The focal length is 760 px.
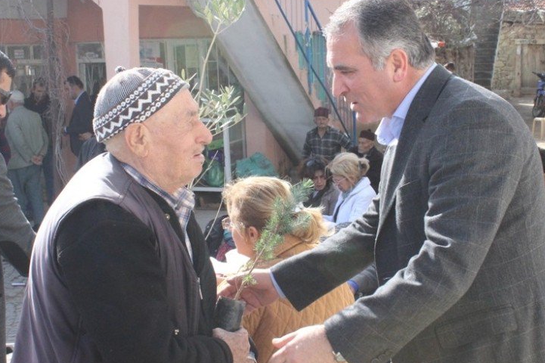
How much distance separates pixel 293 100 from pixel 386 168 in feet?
26.0

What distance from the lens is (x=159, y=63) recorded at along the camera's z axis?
10.9 meters

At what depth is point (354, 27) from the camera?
2.27 m

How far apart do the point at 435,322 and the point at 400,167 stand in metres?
0.46

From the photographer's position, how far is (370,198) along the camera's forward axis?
591 cm

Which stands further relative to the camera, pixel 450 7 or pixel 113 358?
pixel 450 7

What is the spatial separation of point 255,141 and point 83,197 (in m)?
9.05

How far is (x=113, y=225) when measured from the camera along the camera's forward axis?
72.4 inches

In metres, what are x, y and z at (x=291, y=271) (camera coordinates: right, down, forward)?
(0.06, 0.31, 2.62)

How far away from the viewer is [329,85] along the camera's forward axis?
35.5 feet

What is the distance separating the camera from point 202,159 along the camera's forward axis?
2227 mm

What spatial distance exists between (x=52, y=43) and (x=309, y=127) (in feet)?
11.7

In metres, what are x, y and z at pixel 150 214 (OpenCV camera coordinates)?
(-0.31, 0.08, 1.97)

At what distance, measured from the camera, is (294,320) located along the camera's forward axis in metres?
2.72

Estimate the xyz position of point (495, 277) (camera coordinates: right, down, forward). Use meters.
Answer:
(0.62, 0.27, 2.13)

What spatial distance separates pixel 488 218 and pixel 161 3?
296 inches

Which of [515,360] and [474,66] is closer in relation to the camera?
[515,360]

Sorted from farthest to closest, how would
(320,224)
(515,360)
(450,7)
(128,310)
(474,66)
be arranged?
1. (474,66)
2. (450,7)
3. (320,224)
4. (515,360)
5. (128,310)

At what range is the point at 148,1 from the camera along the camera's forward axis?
8.78 metres

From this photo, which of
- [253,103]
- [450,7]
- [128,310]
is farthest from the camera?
[253,103]

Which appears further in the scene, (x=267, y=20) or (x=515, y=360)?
(x=267, y=20)

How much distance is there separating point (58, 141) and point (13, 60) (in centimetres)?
306

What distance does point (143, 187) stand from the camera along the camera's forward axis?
6.72 ft
